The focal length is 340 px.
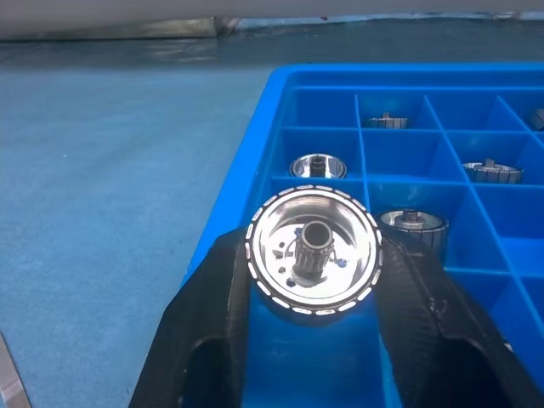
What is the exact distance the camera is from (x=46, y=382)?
5.60 inches

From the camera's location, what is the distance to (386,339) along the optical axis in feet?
0.265

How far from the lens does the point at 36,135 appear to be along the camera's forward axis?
0.340m

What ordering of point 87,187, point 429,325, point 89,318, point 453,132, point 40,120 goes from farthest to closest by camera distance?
point 40,120, point 87,187, point 453,132, point 89,318, point 429,325

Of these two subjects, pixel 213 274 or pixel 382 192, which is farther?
pixel 382 192

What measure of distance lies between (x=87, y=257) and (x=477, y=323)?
0.667 ft

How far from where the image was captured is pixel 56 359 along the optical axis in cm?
15.0

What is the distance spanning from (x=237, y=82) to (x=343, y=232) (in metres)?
0.368

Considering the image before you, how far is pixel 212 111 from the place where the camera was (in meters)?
0.357

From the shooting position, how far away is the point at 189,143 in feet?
1.003

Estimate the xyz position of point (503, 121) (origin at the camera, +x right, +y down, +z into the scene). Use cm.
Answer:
(16.2, -5.8, 22.8)

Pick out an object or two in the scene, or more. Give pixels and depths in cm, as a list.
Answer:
- roller (313, 251): 8.4 cm

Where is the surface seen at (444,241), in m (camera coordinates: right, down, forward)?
(0.084, 0.018, 0.159)

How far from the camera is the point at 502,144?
0.678ft

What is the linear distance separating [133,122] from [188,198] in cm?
16.0

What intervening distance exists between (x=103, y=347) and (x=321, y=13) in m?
0.568

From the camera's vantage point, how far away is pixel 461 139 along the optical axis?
21.0 cm
